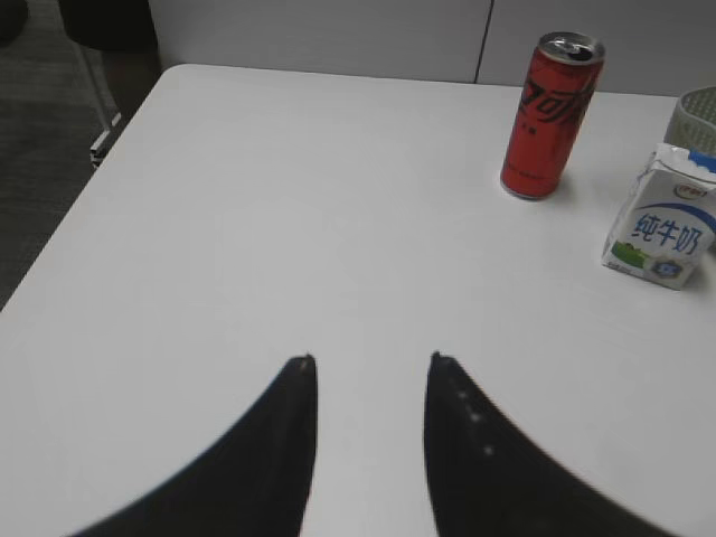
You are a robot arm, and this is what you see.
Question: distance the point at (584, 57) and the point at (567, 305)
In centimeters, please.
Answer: A straight line from the point at (584, 57) to the point at (567, 305) would be 20.4 cm long.

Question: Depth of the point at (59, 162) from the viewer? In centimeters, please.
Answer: The depth of the point at (59, 162) is 182.2 cm.

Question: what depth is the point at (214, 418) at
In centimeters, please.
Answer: From where the picture was taken, the point at (214, 418) is about 37.0 cm away.

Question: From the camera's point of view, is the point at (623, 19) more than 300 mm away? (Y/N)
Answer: Y.

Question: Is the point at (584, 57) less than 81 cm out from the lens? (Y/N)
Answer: Y.

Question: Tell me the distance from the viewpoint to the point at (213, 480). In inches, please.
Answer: Seen from the camera, the point at (213, 480) lies at a depth of 2.9 in.

